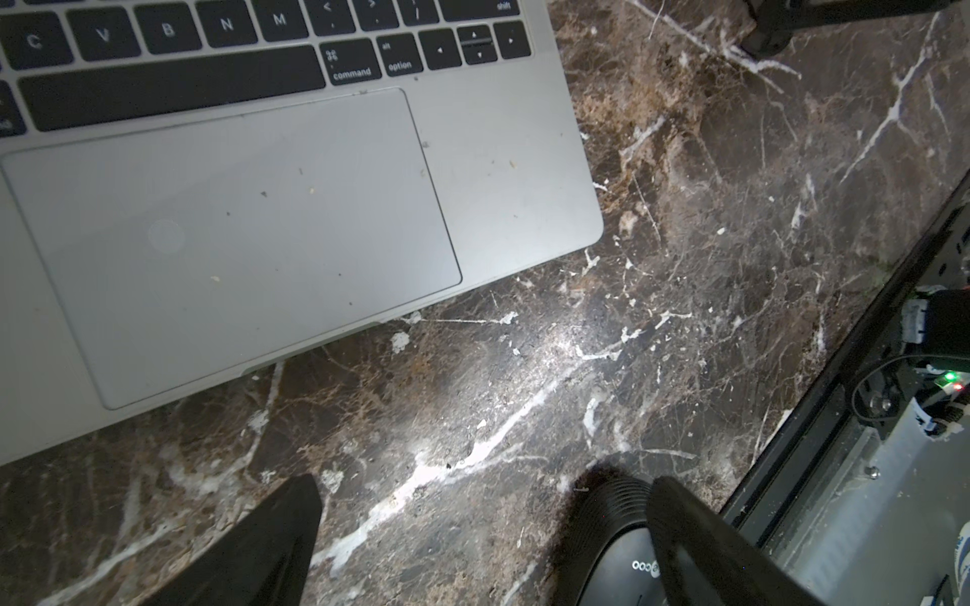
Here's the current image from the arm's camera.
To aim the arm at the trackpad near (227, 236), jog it 0.096 meters left and 0.051 meters up.
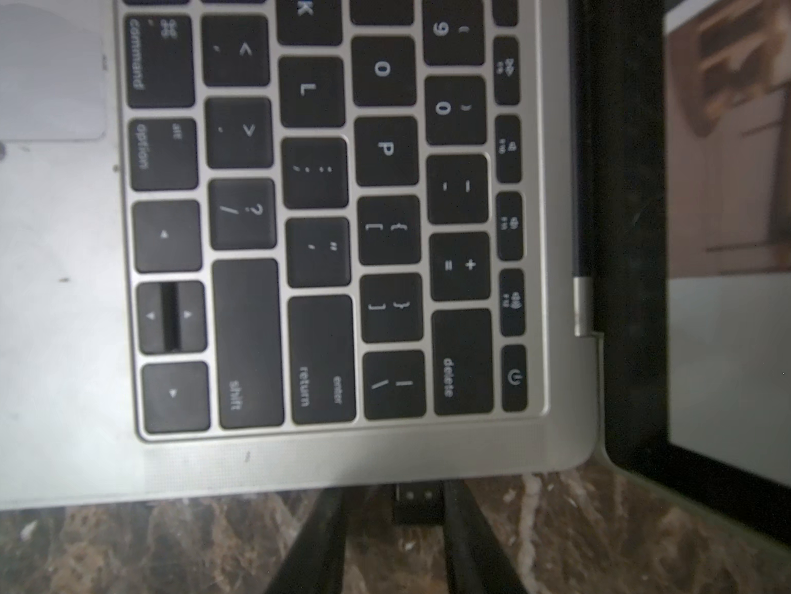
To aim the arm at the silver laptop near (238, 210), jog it 0.040 meters left and 0.069 meters up.
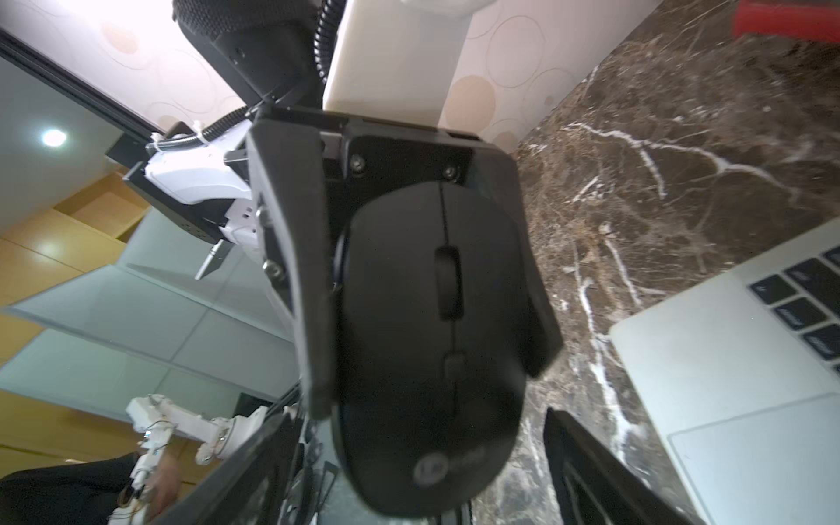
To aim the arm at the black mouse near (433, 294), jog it 0.003 meters right and 0.048 meters up.
